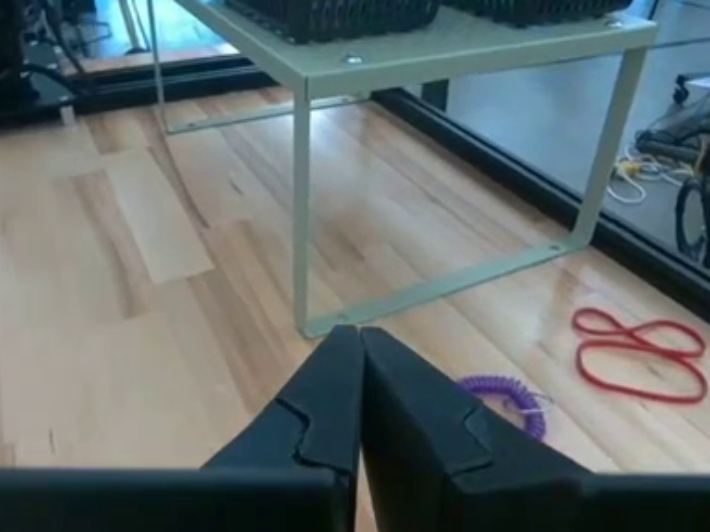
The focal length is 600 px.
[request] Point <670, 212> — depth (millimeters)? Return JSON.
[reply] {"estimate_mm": 2196}
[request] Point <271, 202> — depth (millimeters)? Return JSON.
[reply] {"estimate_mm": 465}
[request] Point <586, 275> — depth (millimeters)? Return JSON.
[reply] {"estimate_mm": 411}
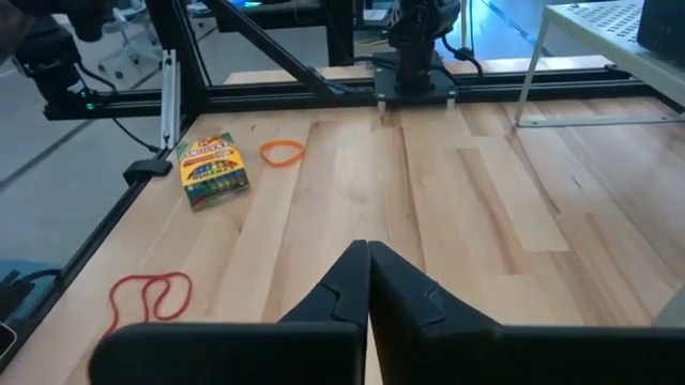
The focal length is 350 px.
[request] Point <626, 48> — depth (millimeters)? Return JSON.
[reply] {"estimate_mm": 277}
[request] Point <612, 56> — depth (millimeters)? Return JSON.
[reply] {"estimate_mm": 290}
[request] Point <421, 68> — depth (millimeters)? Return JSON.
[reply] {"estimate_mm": 524}
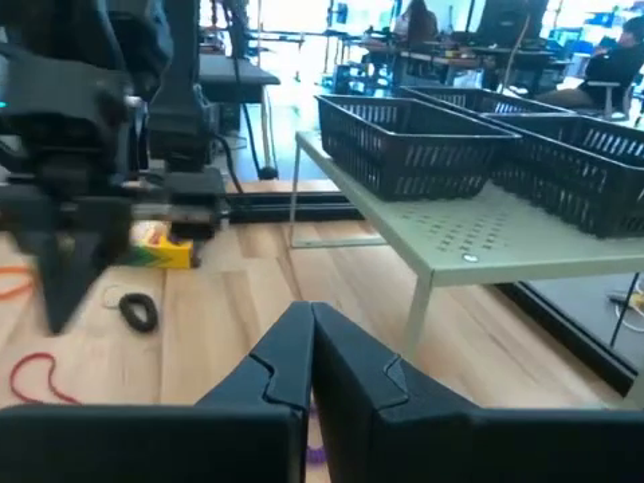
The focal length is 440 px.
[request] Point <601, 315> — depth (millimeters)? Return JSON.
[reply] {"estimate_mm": 2085}
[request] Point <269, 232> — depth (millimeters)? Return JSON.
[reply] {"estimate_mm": 613}
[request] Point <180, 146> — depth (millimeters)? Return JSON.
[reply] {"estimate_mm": 547}
